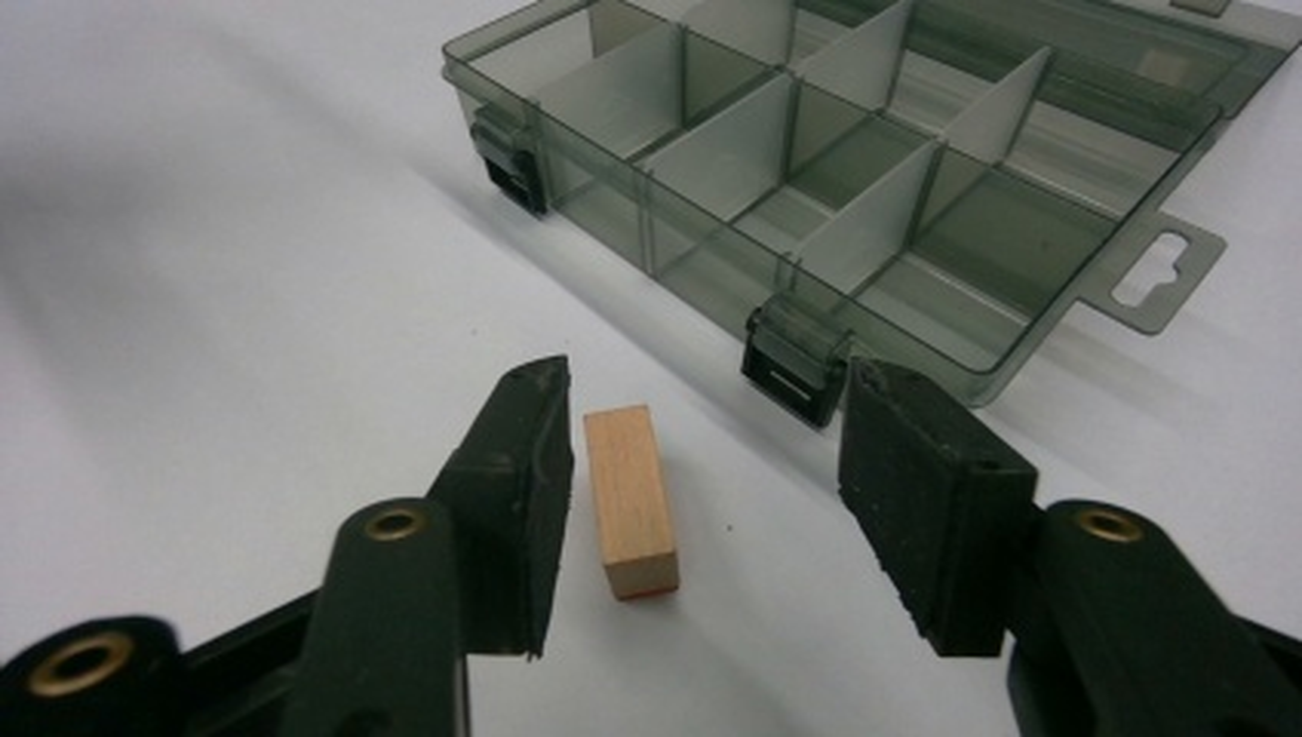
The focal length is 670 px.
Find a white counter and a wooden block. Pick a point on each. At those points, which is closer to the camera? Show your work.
White counter: at (231, 308), depth ≈ 20.7 cm
Wooden block: at (627, 502), depth ≈ 13.5 cm
Comparison: 13.5 < 20.7
Closer: wooden block
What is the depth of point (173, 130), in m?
0.269
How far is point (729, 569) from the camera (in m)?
0.151
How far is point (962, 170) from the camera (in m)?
0.176
